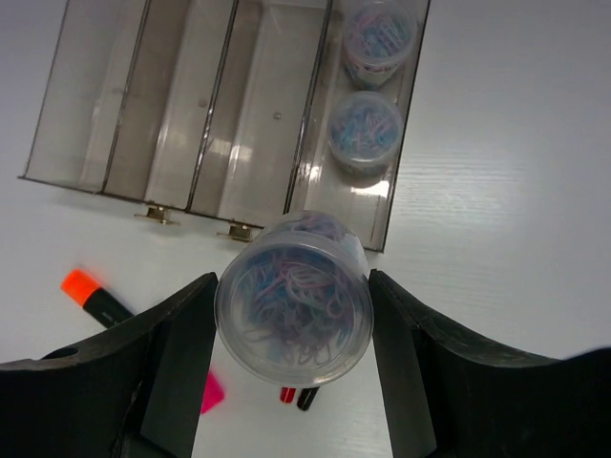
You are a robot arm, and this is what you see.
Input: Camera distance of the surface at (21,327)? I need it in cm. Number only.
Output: 37.1
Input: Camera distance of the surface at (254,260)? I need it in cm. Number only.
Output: 13.7
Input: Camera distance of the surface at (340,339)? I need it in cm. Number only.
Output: 13.7
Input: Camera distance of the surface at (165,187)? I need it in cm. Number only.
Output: 36.5
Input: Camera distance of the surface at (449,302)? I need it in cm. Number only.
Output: 32.6
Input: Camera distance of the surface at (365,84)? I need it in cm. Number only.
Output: 33.4
